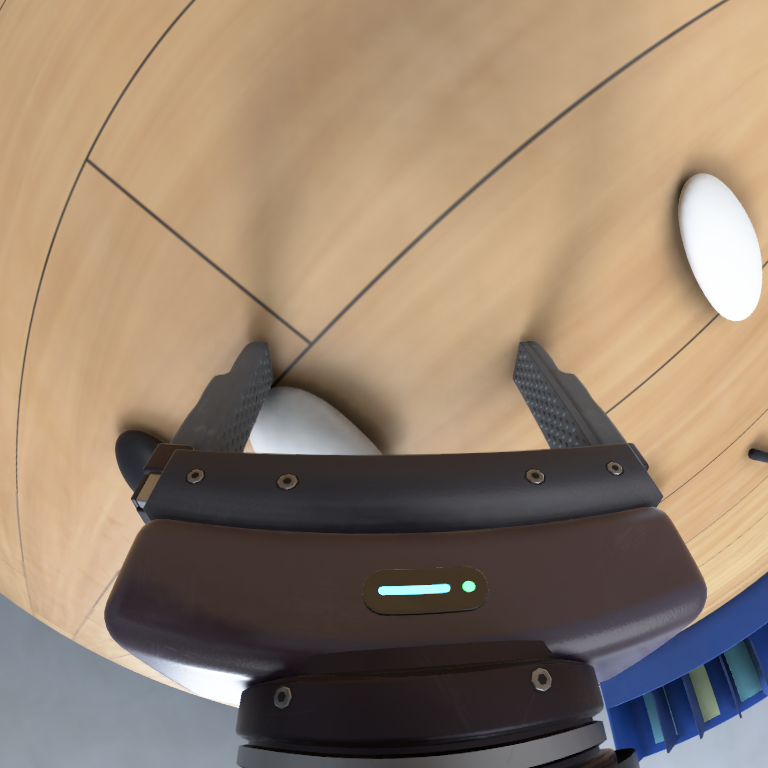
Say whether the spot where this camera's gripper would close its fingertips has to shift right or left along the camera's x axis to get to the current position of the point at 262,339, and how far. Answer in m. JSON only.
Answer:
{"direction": "left", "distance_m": 0.058}

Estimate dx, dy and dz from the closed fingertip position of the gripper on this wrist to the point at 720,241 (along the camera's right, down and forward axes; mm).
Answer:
(142, -51, -57)

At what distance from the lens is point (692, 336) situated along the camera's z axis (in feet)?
0.513

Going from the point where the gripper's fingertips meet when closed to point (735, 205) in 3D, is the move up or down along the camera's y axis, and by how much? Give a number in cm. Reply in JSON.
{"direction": "up", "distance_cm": 7.0}

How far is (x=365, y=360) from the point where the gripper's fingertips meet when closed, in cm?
1.3

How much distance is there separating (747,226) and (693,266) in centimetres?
3.9

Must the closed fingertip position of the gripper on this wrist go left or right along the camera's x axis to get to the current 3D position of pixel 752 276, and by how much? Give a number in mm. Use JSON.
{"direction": "right", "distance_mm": 171}

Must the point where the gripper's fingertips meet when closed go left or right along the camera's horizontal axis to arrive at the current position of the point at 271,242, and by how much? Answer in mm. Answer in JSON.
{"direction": "left", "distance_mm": 49}

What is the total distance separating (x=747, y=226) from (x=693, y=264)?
3.9 cm

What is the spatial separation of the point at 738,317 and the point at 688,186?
0.074 m

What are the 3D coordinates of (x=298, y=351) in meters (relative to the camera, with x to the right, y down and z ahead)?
(-0.038, -0.014, 0.161)

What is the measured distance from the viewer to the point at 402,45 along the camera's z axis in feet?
0.308

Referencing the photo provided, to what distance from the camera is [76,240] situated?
4.93 inches

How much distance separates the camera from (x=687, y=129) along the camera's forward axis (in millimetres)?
99

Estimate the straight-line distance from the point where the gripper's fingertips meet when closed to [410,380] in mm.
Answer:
13

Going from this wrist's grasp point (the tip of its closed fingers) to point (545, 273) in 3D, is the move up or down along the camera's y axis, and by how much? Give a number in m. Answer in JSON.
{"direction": "up", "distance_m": 0.036}

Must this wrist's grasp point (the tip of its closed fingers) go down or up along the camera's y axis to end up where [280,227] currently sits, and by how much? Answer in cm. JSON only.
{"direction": "up", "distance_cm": 5.0}

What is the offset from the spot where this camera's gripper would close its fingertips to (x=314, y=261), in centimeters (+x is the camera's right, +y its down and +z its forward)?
(-3.2, -3.7, -2.4)

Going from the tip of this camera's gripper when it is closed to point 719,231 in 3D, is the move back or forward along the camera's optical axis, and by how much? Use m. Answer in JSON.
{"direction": "back", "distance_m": 0.058}

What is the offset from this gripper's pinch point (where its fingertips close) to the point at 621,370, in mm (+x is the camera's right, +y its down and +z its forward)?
(120, 4, 5)
